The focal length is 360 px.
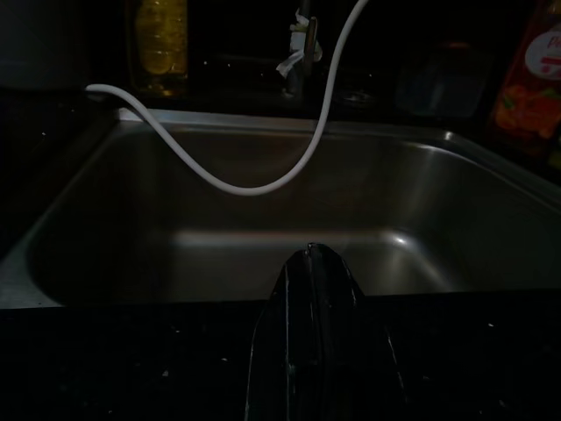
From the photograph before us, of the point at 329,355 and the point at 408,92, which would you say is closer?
the point at 329,355

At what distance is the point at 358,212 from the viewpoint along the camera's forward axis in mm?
595

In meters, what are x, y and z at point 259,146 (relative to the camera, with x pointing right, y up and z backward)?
(-0.032, 0.088, -0.524)

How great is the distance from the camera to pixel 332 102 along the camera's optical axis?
22.31 inches

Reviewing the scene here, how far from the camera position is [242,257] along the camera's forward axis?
0.541 meters

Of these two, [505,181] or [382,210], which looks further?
[382,210]

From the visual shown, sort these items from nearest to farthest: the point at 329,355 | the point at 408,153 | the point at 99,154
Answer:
1. the point at 329,355
2. the point at 99,154
3. the point at 408,153

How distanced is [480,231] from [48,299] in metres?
0.502

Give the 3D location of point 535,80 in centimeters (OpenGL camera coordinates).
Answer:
(36.2, 17.9, -50.0)

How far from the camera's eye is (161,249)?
51.6 centimetres

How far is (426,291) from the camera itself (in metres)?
0.531

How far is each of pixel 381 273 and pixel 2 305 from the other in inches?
19.34

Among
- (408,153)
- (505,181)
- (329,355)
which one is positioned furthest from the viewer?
(408,153)

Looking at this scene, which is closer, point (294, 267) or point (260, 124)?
point (294, 267)

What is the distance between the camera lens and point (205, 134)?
0.501 m

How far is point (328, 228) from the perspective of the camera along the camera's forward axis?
598 millimetres

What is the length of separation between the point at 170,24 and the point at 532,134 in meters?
0.550

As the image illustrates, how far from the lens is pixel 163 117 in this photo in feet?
1.610

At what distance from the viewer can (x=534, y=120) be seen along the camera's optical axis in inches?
20.41

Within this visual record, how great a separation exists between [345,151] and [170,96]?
27.4 cm

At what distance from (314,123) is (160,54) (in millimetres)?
242

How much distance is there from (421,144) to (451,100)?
10.3 centimetres

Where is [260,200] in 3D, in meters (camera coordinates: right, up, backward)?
(-0.031, 0.009, -0.550)
